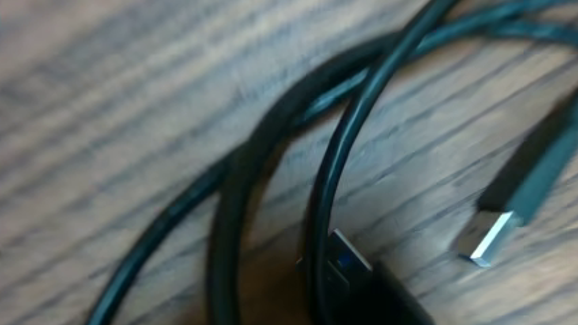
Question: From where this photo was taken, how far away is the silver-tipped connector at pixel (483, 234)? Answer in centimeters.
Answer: 10.4 cm

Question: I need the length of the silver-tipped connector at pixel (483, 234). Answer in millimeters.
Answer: 13 mm

